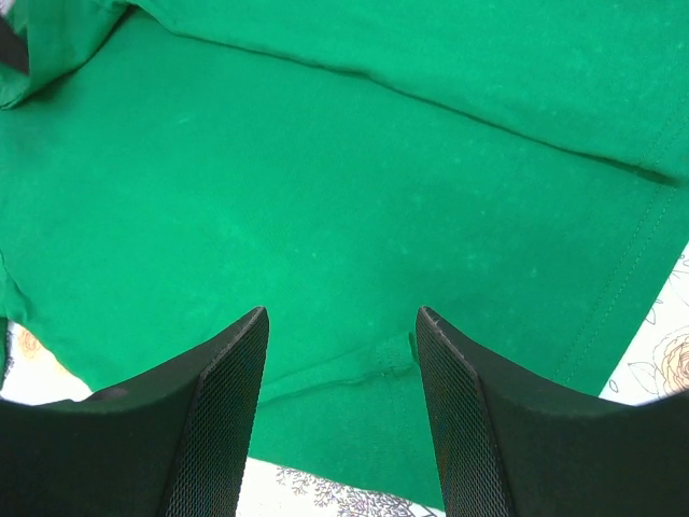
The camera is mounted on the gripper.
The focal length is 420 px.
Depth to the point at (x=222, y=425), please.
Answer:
95 mm.
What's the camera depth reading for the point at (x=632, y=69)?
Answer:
200 mm.
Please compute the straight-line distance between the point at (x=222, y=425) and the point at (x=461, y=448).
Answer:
53 mm.
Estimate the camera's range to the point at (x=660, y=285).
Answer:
189 mm.
